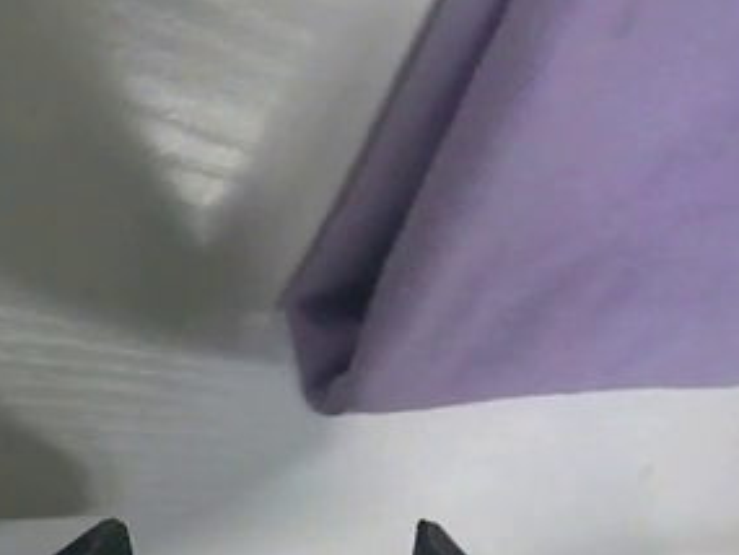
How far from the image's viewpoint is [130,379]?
133 mm

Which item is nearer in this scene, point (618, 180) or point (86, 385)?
point (86, 385)

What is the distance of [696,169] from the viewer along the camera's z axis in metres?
0.17

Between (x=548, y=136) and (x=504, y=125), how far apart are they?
1.0cm

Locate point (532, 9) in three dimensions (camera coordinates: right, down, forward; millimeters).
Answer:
(19, -31, 125)

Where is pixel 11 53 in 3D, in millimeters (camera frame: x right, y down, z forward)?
(-34, -21, 98)

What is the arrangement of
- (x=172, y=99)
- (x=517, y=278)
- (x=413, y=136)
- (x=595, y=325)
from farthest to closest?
(x=595, y=325)
(x=517, y=278)
(x=413, y=136)
(x=172, y=99)

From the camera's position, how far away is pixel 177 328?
13.3cm

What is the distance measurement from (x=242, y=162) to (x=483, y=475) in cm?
11.0

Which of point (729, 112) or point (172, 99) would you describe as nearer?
point (172, 99)

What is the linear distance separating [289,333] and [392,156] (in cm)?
3.0

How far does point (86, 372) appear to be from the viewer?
0.13m

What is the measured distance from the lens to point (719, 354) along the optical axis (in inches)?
8.87

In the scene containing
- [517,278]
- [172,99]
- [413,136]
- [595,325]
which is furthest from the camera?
[595,325]

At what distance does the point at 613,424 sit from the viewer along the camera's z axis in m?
0.23

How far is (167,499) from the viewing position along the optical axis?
15.4 centimetres

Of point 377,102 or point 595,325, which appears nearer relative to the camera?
point 377,102

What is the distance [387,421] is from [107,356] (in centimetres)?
6.1

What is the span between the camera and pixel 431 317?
0.485 feet

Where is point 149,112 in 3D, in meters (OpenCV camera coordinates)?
(-0.024, -0.017, 0.111)

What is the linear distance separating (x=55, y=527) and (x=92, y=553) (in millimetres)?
24

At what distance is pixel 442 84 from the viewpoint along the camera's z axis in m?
0.13
